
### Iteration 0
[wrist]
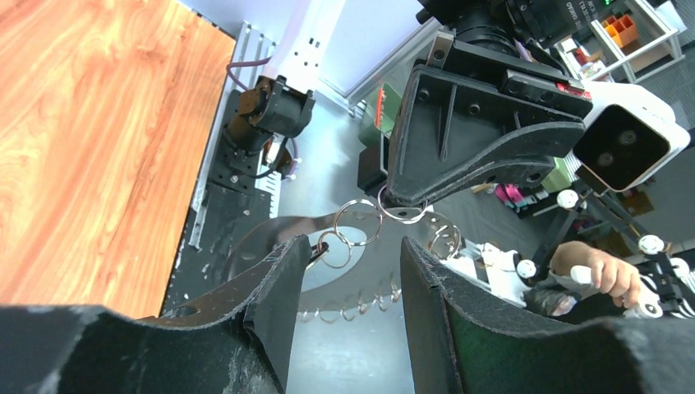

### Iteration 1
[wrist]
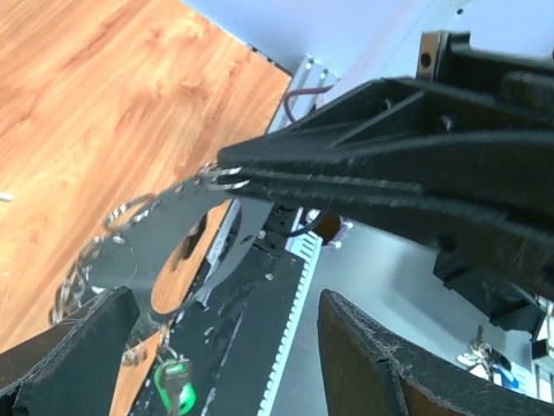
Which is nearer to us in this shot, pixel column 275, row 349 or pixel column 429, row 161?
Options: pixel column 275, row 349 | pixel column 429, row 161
pixel column 429, row 161
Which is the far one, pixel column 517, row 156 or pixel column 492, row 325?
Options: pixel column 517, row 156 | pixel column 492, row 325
pixel column 492, row 325
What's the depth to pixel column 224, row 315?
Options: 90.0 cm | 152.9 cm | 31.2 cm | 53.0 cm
53.0 cm
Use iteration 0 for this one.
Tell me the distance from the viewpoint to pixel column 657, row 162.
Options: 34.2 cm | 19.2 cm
19.2 cm
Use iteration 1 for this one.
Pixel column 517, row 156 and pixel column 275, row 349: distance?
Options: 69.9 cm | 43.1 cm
43.1 cm
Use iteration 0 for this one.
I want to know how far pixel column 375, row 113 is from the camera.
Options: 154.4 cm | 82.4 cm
82.4 cm
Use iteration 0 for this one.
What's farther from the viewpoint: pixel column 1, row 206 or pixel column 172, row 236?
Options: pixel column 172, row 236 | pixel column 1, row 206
pixel column 172, row 236
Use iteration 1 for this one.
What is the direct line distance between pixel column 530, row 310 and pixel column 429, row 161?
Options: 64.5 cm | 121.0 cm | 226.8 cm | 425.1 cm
64.5 cm
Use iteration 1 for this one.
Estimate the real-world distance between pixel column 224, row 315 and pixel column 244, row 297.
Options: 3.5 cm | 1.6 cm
3.5 cm
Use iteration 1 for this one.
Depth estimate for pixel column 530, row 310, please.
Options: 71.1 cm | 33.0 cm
71.1 cm
